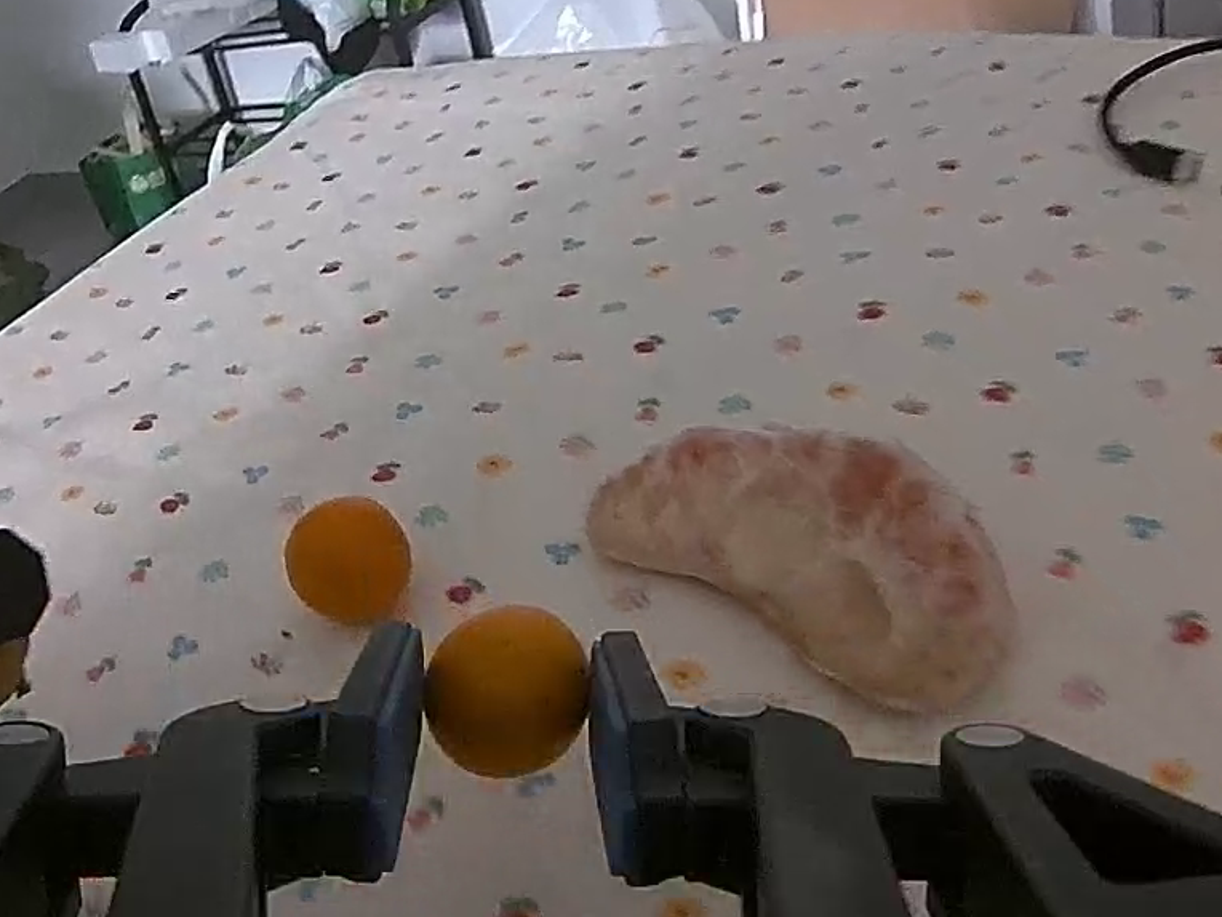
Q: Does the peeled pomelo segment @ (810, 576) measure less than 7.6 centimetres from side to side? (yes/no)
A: yes
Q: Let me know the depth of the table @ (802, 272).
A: ~31.9 centimetres
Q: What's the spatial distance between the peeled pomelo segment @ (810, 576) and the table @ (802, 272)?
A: ~12.8 centimetres
